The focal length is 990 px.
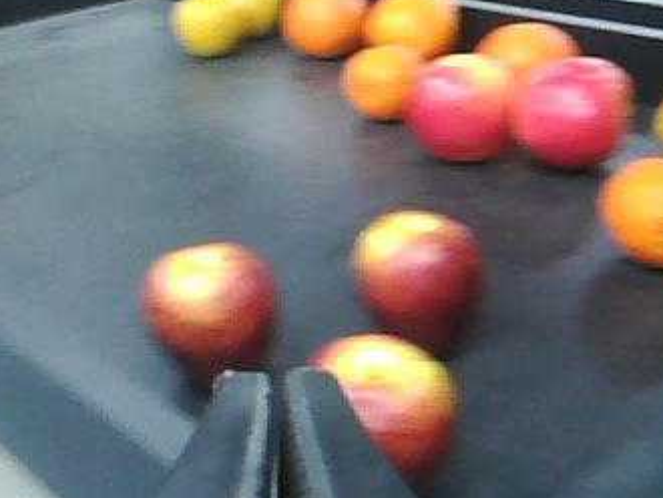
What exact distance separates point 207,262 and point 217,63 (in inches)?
26.24

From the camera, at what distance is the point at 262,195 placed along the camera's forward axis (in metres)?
0.835

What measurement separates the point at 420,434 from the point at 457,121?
0.437 metres

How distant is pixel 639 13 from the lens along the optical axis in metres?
1.086

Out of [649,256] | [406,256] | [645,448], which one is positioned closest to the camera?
[645,448]

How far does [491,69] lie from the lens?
2.806ft

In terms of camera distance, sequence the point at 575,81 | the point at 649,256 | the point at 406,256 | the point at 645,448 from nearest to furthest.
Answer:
the point at 645,448
the point at 406,256
the point at 649,256
the point at 575,81

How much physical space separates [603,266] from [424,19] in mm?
455

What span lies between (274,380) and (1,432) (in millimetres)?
157

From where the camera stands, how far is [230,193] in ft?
2.758

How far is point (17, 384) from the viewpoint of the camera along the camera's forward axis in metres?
0.513

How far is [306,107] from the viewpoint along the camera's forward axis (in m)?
1.034

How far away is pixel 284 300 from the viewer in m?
0.676

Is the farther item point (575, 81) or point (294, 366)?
point (575, 81)

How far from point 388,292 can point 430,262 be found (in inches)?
1.19

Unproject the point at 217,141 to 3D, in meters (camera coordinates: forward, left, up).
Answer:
(0.952, 0.110, 0.104)

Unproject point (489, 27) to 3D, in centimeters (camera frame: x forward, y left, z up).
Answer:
(109.7, -17.2, 24.5)

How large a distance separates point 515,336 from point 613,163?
11.92 inches

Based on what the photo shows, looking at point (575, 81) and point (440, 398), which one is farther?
point (575, 81)

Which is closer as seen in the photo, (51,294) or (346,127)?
(51,294)

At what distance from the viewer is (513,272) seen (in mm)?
705

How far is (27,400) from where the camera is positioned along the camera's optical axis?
50.9 cm

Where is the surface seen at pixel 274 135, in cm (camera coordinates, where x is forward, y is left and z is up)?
(95.9, 5.6, 11.0)
